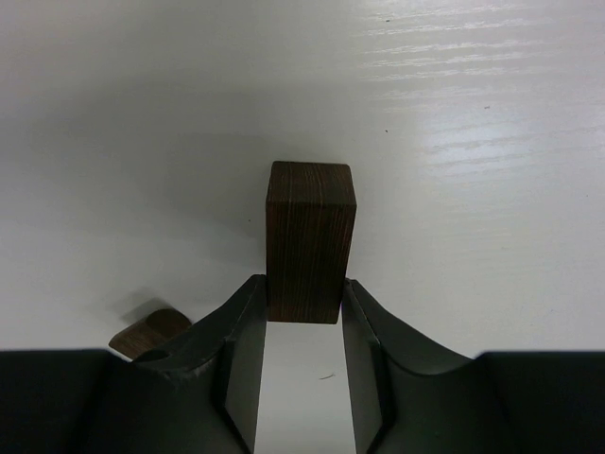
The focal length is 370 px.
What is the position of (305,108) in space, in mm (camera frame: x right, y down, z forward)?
(-1, -43, 129)

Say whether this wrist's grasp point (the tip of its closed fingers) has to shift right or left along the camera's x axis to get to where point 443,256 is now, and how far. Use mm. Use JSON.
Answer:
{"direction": "right", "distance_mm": 64}

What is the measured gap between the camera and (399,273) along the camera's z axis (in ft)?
0.58

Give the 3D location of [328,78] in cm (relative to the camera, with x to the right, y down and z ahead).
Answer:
(0.6, -5.1, 12.3)

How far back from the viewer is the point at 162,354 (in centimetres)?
7.3

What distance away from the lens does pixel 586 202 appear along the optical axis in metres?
0.15

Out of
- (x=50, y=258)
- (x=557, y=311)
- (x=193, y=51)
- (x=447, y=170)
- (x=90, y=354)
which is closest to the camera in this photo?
(x=90, y=354)

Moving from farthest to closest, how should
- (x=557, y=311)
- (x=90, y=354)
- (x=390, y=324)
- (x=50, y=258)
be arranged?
(x=557, y=311)
(x=50, y=258)
(x=390, y=324)
(x=90, y=354)

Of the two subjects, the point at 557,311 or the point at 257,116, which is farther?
the point at 557,311

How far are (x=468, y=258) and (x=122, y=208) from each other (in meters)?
0.15

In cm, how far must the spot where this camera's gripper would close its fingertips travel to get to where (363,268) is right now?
3.8

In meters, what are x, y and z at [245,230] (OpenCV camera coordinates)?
(-0.028, -0.001, 0.161)

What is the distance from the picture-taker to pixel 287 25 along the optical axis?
0.374 ft

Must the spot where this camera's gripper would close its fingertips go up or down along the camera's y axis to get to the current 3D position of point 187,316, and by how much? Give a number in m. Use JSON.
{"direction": "down", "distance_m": 0.023}

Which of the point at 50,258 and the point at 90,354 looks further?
the point at 50,258

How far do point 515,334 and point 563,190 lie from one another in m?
0.09

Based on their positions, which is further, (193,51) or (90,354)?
(193,51)

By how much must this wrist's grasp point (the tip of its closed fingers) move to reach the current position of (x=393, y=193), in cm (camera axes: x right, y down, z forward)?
(3.7, -3.7, 0.1)

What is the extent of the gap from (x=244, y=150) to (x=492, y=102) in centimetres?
9.0

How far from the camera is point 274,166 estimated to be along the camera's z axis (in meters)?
0.14

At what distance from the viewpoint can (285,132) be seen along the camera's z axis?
135 millimetres

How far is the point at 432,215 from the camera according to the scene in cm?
15.6

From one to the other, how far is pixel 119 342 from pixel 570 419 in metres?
0.20

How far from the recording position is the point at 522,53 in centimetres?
11.9

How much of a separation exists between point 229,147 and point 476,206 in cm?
10.3

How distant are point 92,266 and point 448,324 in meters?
0.18

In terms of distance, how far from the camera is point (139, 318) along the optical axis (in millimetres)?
196
